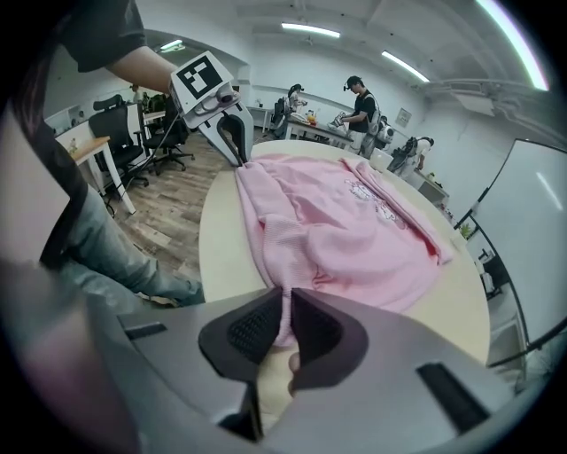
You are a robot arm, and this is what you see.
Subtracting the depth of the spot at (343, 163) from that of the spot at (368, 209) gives -6 inches.
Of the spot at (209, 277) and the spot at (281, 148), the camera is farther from the spot at (281, 148).
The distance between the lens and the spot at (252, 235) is 6 inches.
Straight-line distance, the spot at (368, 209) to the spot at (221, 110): 12 inches.
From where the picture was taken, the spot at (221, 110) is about 6 inches away.
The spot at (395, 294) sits 5 inches from the camera.
